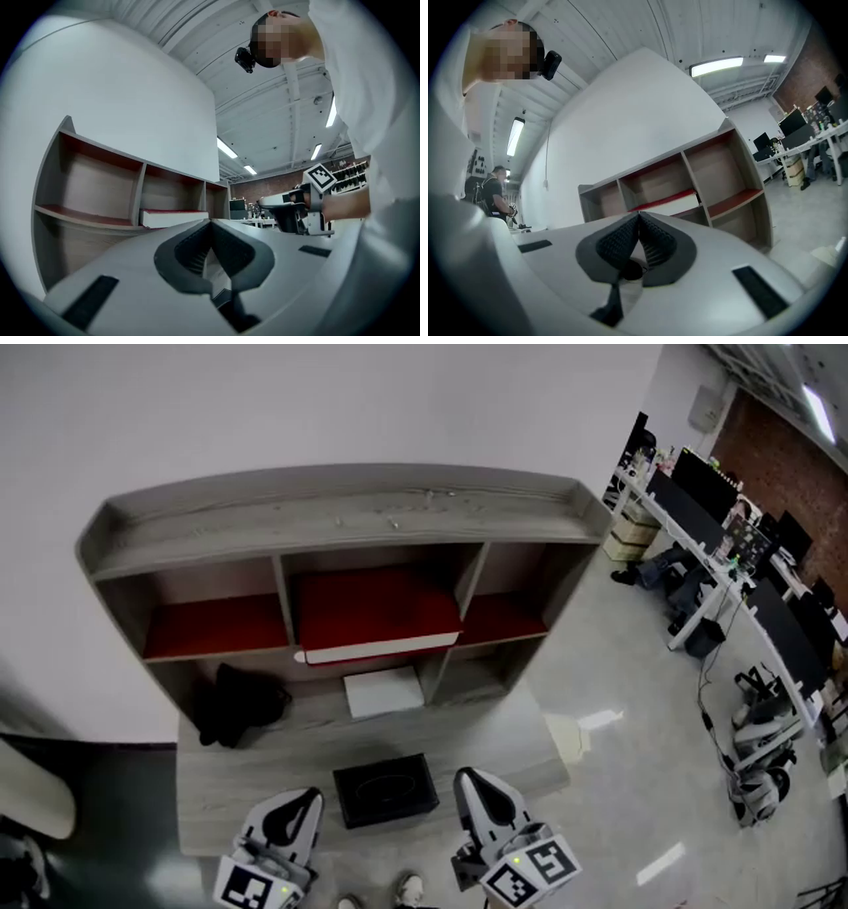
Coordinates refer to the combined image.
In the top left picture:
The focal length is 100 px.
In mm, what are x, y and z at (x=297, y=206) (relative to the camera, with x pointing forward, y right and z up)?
(160, 184, -80)

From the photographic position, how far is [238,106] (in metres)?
1.747

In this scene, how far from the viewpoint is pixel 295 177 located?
3809mm

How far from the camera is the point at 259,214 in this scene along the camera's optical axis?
7.372 ft

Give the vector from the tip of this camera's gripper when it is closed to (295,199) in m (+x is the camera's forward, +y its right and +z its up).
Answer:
(0.052, 0.169, -0.012)

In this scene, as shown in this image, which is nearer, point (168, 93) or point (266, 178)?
point (168, 93)

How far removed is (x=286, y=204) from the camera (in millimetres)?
164

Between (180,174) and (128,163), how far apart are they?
21.1 cm

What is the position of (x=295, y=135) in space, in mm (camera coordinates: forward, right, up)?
(2085, 2261, 875)

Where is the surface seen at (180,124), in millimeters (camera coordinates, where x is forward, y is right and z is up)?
(684, -216, 322)

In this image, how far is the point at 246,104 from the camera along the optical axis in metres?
1.705

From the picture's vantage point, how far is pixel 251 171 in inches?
145.68

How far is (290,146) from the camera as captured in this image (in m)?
2.794

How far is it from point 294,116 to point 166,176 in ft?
8.729

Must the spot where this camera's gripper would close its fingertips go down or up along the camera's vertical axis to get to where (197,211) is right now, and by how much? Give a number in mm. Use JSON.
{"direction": "down", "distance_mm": 140}

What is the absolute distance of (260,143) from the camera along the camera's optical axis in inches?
109.94

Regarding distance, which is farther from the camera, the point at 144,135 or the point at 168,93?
the point at 168,93

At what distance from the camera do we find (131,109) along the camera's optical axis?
1.316 feet

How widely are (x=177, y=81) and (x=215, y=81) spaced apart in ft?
2.879

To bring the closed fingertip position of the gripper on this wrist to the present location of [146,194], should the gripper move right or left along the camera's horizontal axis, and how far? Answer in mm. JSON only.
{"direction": "left", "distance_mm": 289}

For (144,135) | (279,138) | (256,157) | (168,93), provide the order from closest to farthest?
(144,135) < (168,93) < (279,138) < (256,157)

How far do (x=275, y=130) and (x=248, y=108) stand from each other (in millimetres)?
1101

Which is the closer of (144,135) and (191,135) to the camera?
(144,135)

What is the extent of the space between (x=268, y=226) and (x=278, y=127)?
3.739 metres

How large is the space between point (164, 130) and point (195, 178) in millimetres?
362

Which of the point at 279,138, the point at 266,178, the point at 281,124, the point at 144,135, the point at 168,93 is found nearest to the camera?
the point at 144,135

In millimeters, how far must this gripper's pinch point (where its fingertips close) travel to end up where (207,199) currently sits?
608
